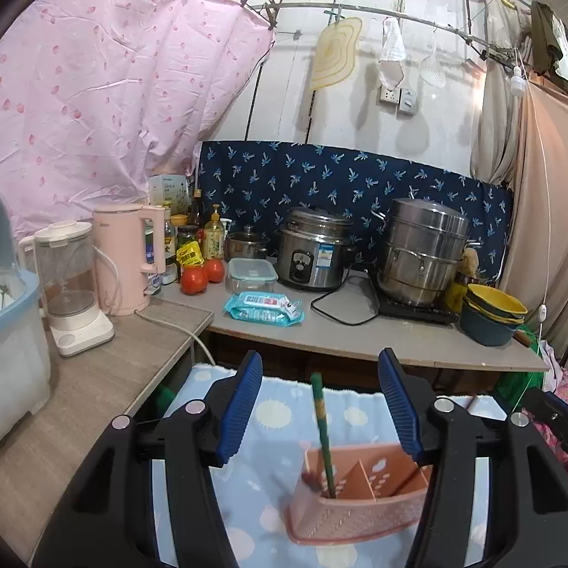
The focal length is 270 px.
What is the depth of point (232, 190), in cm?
109.3
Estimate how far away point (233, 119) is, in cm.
105.5
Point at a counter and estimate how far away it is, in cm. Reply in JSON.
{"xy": [361, 332], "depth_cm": 70.1}
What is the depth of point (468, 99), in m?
0.961
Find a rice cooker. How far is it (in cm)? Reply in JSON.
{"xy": [314, 249], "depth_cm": 84.3}
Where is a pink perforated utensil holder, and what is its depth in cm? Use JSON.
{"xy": [357, 503], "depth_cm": 16.3}
